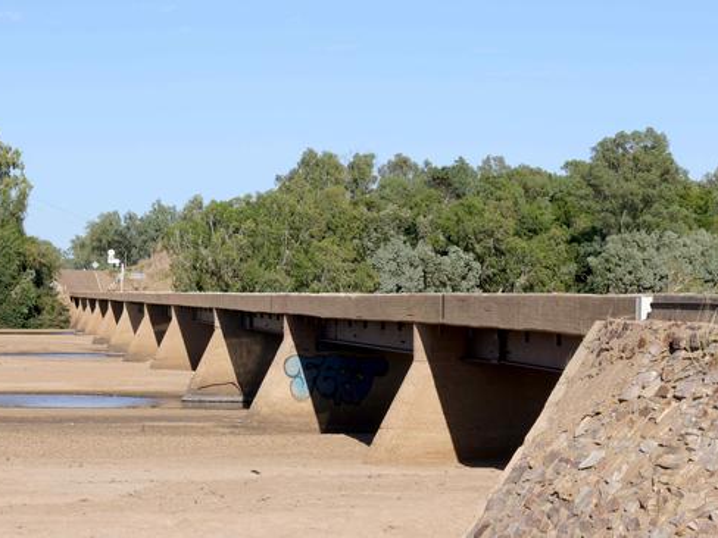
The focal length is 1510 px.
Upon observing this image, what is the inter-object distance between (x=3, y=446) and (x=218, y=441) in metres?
4.81

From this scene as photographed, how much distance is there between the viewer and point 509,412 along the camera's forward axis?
29.0m

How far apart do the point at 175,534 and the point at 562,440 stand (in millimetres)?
5358

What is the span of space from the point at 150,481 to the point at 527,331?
683 centimetres

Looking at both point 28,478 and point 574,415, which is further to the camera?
point 28,478

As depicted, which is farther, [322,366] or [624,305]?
[322,366]

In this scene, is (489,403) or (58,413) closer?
(489,403)

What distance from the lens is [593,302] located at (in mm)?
20771

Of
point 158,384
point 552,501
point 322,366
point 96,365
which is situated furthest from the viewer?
point 96,365

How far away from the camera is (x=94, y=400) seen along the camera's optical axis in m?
48.9

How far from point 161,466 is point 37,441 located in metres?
5.78

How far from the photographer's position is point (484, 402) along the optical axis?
28.9 metres

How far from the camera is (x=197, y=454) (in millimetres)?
30841

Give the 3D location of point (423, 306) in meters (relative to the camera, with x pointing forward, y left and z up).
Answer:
(29.30, -1.24, -0.73)

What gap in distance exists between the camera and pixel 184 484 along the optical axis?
989 inches

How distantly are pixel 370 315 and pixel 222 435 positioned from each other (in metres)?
4.82

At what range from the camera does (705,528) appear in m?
13.1

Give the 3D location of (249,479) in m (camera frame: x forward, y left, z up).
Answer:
(25.89, 1.88, -3.63)

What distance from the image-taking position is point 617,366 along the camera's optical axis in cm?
1816

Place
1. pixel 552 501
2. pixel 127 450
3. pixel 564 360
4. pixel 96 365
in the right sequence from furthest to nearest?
pixel 96 365 → pixel 127 450 → pixel 564 360 → pixel 552 501

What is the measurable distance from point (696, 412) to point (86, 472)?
14.4 meters

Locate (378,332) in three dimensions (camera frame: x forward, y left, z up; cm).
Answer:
(3675, -48, -156)

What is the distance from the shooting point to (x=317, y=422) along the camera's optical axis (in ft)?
129
